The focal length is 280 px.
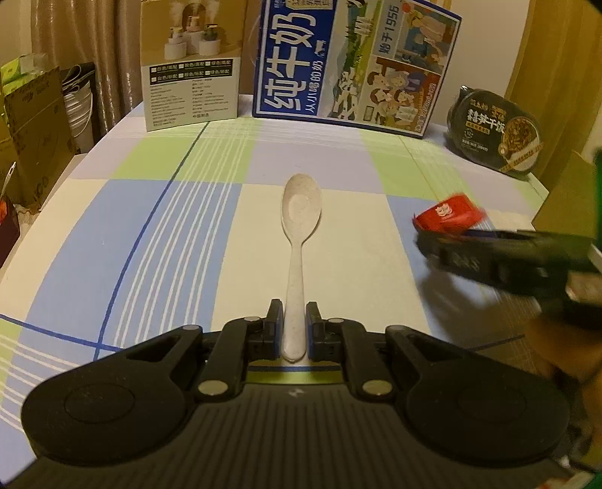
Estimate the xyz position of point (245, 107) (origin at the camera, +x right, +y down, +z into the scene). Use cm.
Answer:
(-7.7, -19.9, 38.7)

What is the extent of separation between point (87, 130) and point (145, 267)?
1.203 m

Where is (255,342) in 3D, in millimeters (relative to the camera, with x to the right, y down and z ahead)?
(-15, 37, 96)

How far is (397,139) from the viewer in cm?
38.4

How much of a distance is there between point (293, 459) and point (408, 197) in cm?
27.9

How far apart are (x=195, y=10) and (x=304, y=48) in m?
0.146

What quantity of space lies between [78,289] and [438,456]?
0.216 meters

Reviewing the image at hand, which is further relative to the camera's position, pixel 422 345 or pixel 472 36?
pixel 472 36

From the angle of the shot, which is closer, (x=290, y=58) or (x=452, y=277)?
(x=452, y=277)

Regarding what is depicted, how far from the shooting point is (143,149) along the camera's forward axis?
28.1cm

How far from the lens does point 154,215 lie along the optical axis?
0.212 metres

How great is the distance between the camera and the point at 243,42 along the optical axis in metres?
0.292

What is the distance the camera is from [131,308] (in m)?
0.153

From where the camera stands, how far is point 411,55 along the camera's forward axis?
0.996ft

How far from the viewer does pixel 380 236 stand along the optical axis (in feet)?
0.753

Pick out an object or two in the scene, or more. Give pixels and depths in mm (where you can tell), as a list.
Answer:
- beige speckled spoon (301, 233): 216 mm
- red packet (447, 216)

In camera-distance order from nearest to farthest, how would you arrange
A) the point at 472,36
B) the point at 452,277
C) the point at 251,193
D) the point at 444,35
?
the point at 452,277
the point at 251,193
the point at 444,35
the point at 472,36

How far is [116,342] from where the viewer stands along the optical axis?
0.136 meters
